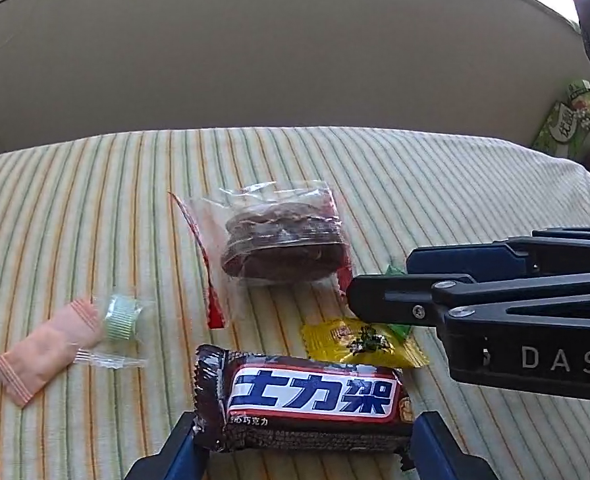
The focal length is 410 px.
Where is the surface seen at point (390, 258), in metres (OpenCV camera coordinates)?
(0.048, 0.009, 0.203)

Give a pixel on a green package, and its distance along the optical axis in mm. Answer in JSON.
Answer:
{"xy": [573, 117], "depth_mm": 707}

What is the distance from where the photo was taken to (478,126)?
75.4 centimetres

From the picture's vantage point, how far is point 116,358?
13.4 cm

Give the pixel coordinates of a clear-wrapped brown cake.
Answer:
(283, 242)

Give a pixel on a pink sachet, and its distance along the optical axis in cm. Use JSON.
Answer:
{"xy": [46, 361], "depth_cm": 12.4}

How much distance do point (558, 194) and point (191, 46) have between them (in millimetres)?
479

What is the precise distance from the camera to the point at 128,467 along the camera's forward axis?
106 millimetres

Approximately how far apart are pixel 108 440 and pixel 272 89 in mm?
562

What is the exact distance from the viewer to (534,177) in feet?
1.034

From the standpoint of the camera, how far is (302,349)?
0.502ft

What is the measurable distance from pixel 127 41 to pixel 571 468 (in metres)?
0.612

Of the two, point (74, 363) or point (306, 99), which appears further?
point (306, 99)

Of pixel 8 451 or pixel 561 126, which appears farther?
pixel 561 126

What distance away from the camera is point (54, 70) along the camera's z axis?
1.480 ft

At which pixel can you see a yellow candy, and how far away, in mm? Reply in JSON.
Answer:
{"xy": [365, 343], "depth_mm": 150}

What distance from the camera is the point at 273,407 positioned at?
109 mm

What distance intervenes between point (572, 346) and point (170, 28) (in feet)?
1.853

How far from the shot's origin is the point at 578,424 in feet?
0.462

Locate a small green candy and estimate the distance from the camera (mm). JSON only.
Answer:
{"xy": [123, 316], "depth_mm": 132}

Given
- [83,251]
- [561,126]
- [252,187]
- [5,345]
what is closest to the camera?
[5,345]

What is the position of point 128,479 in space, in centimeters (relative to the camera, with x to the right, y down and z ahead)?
(-4.0, 5.3, 7.6)
